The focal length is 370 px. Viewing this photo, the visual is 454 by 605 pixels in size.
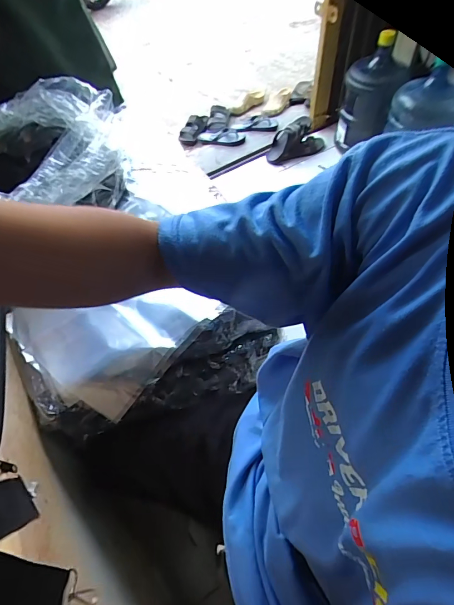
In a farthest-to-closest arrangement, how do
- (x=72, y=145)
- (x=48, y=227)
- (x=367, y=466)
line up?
(x=72, y=145) > (x=367, y=466) > (x=48, y=227)

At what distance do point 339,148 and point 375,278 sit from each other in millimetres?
1829

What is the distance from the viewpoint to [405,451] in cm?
19.9

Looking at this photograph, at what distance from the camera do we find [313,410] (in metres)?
0.298

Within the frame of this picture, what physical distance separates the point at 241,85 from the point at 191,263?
2.620 metres

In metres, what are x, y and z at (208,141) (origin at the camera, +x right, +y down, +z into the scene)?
(-0.101, -0.870, 1.993)

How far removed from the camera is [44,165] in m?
0.664

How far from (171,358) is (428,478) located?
465 mm

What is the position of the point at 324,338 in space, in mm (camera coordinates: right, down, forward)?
(72, 26, 271)

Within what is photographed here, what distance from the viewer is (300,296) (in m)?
0.280

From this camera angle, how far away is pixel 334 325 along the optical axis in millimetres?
257

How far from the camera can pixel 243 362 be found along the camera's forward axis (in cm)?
73.8

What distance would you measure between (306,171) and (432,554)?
72.44 inches

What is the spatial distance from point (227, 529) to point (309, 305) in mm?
321

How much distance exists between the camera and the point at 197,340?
0.628 metres

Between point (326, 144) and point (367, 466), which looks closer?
point (367, 466)

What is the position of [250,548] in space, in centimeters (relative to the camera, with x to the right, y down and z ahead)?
(2.7, 27.9, 41.8)

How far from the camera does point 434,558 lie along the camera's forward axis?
176 millimetres

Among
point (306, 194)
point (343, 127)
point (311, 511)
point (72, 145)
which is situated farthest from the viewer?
point (343, 127)

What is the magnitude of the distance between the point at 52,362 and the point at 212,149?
64.31 inches

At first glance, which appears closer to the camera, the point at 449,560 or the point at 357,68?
the point at 449,560

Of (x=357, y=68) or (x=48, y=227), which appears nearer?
(x=48, y=227)

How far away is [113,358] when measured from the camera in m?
0.598
